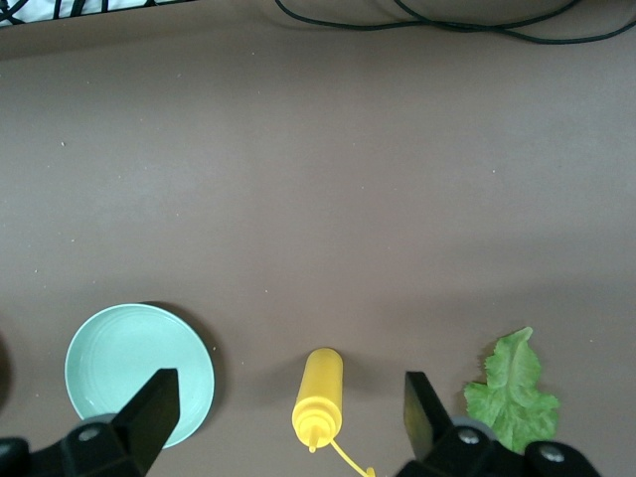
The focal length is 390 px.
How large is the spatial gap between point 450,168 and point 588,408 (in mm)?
355

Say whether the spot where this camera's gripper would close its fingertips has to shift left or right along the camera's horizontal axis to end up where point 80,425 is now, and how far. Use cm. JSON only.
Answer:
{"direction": "left", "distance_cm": 5.7}

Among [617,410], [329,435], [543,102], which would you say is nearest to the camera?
[329,435]

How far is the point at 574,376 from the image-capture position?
483mm

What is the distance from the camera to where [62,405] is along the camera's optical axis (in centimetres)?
53.0

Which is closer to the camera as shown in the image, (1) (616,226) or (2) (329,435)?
(2) (329,435)

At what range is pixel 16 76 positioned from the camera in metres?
0.488

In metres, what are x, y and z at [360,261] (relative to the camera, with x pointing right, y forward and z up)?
(0.050, 0.485, -0.027)

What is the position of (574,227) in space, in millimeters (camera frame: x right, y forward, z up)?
(310, 465, 16)

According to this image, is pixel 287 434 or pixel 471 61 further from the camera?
pixel 287 434

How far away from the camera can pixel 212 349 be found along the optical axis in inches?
20.00

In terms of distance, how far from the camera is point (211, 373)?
48.5cm

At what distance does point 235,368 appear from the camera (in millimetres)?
509

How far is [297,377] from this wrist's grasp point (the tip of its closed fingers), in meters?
0.362

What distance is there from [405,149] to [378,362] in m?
0.271

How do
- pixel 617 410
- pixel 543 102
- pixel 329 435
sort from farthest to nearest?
pixel 617 410 > pixel 543 102 > pixel 329 435

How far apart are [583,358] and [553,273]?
0.382 ft

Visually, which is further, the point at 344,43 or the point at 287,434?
the point at 287,434

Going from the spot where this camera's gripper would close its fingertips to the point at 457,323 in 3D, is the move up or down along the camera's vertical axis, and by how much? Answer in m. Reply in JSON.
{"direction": "down", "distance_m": 0.045}

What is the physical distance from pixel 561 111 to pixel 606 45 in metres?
0.087

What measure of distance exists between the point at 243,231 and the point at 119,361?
0.245m

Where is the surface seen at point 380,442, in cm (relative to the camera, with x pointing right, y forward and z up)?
(7.9, 50.8, -26.9)

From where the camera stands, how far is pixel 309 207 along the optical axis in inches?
18.97

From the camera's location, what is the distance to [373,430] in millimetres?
507

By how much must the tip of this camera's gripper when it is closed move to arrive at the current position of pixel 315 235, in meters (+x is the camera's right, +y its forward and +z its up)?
(0.004, 0.321, 0.066)

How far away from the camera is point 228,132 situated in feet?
1.570
